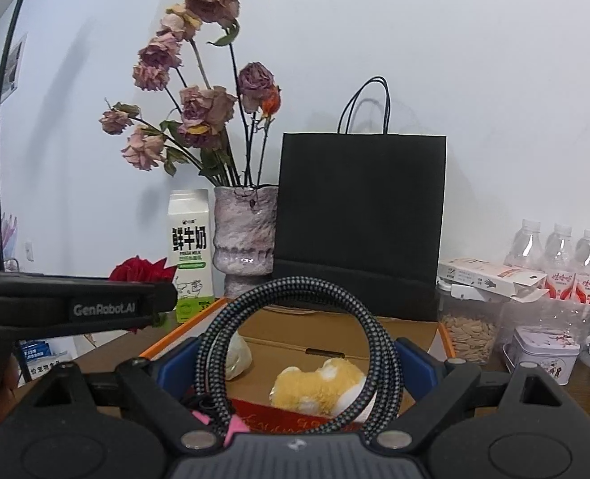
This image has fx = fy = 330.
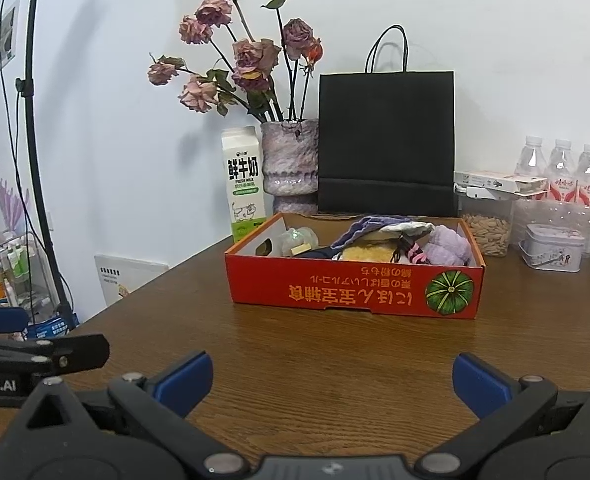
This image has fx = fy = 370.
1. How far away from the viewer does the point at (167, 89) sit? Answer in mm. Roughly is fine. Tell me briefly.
923 mm from the camera.
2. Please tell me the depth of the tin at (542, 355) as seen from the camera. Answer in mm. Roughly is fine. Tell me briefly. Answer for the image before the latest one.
344 mm, roughly.
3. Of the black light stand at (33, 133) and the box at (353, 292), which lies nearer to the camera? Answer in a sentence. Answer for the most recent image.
That would be the box.
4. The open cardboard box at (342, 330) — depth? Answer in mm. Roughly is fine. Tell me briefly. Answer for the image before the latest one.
Maybe 455 mm.
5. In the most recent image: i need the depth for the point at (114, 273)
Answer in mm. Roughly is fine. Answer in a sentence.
It's roughly 1247 mm from the lens.
